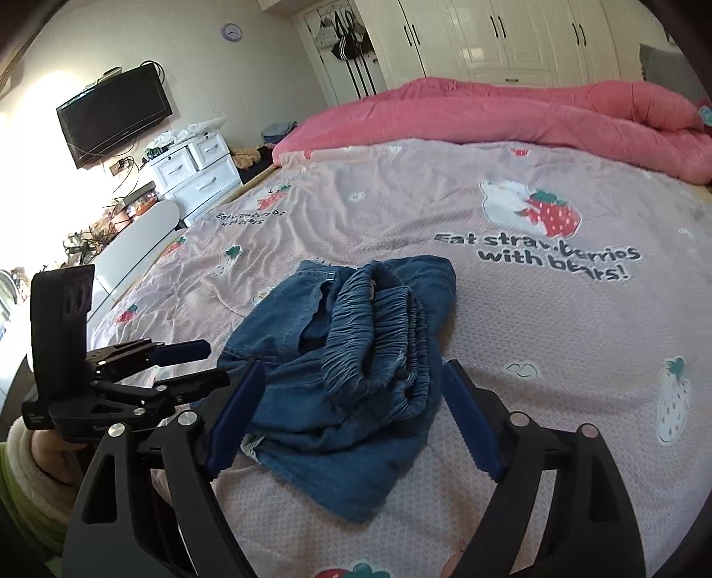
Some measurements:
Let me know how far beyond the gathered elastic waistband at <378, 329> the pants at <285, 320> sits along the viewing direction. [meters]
0.04 meters

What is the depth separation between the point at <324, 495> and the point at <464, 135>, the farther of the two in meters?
0.40 meters

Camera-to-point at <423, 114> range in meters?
0.57 meters

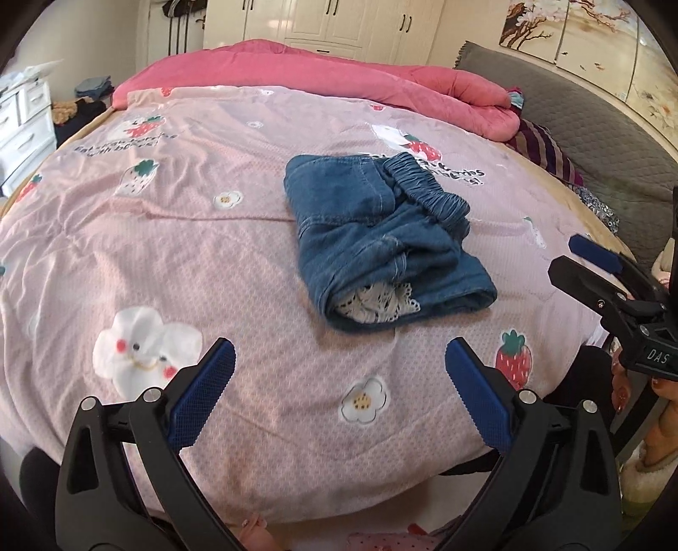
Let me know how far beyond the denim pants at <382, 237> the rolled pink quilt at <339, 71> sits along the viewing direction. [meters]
0.43 meters

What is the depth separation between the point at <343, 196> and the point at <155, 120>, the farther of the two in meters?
0.18 meters

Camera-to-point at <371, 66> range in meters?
1.00 meters

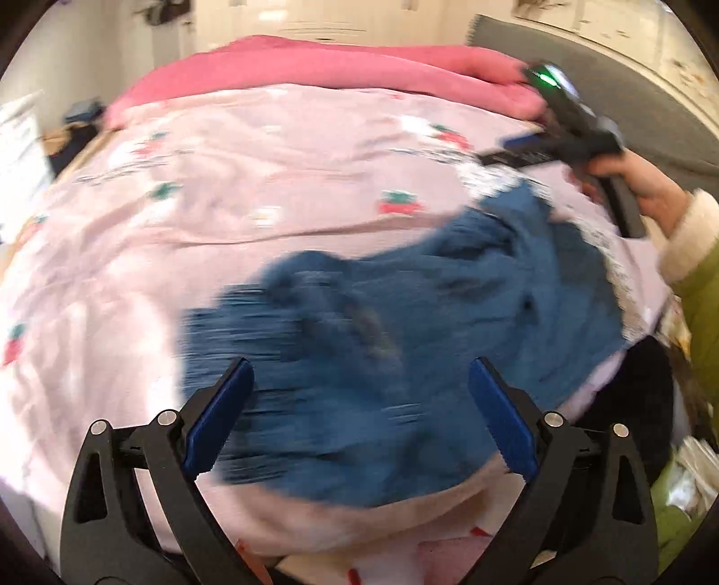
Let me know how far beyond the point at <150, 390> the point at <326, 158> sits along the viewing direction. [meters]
0.21 meters

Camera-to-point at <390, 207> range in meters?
0.30 meters

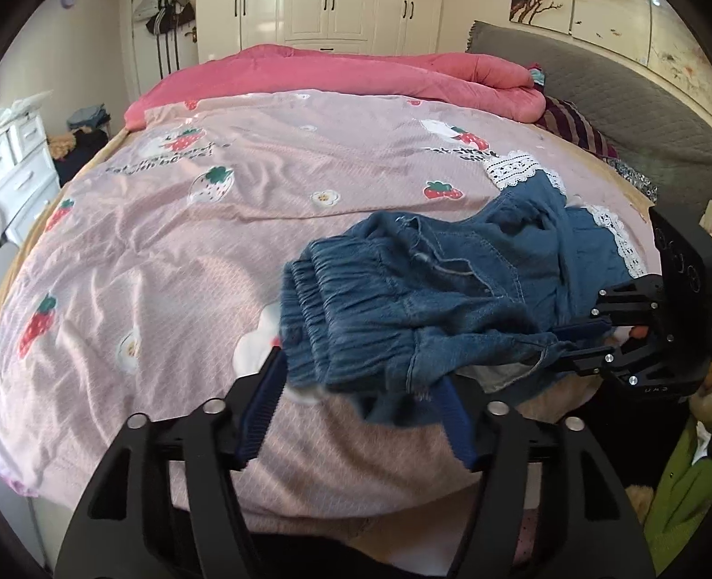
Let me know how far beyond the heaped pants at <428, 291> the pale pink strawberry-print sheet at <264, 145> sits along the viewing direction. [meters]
0.23 meters

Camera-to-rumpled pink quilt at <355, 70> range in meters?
0.61 meters

